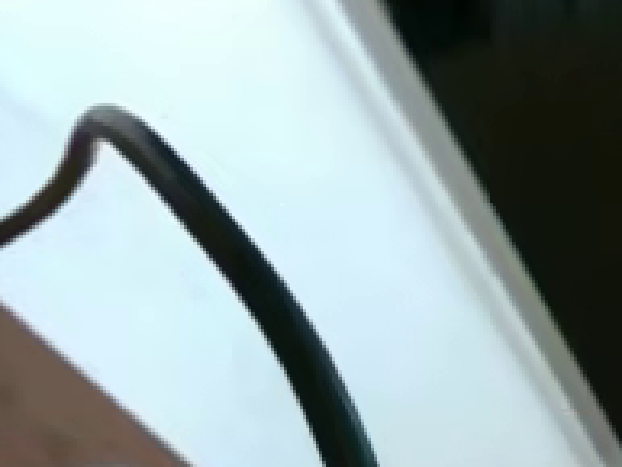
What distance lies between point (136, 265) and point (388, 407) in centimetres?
27.1

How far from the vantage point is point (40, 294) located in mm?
855

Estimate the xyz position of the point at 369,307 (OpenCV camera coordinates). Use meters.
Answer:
(0.048, 0.061, 0.843)

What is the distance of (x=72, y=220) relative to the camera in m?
0.79

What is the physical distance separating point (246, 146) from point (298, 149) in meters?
0.04

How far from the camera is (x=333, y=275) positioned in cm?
82.0

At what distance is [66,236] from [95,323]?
0.343 ft

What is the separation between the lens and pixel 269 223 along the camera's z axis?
2.567ft

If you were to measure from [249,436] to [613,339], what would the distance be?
15.63 inches

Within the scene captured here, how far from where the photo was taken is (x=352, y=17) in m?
0.66

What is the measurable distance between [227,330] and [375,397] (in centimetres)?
15.4

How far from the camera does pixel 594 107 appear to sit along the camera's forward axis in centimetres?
135.0

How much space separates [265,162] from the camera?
74.1 cm

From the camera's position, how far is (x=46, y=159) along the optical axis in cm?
75.0

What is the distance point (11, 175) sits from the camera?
762mm

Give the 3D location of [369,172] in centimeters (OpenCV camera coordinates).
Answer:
(4.2, -4.1, 74.1)

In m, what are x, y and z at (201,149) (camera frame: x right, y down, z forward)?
(-0.073, -0.054, 0.735)
